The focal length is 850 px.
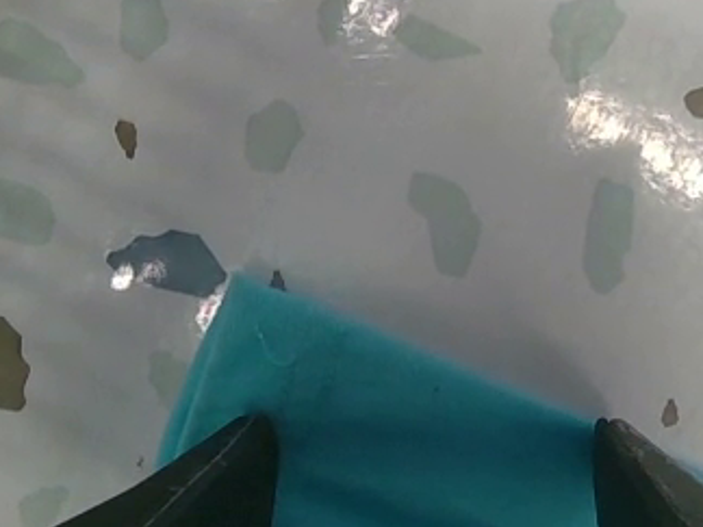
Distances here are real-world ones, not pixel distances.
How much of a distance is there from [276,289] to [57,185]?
0.040 m

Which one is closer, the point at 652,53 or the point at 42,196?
the point at 652,53

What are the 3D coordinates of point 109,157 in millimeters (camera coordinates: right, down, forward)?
(-39, -17, 148)

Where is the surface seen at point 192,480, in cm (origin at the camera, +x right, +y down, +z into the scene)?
(-2.0, 2.8, 11.3)

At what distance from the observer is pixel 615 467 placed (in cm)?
12.1

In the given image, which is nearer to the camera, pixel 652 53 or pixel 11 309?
pixel 652 53

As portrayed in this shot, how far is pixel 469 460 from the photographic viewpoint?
0.488 ft

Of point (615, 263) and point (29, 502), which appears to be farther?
point (29, 502)

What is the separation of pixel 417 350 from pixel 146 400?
1.96 inches

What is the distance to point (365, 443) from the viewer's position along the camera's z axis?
151 mm

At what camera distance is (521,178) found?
0.138m

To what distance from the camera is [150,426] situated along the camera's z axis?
15.8cm

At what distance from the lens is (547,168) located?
0.137 meters

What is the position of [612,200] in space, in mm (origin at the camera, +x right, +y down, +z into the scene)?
(43, -10, 137)

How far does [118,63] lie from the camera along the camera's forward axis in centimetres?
14.4

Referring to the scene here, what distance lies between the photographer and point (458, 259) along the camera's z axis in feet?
0.469

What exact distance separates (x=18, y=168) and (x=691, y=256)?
11.4cm

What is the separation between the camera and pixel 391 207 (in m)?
0.143

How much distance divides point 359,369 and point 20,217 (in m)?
0.063

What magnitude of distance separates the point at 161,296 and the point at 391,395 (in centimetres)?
4.3

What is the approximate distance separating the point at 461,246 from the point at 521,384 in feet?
0.089
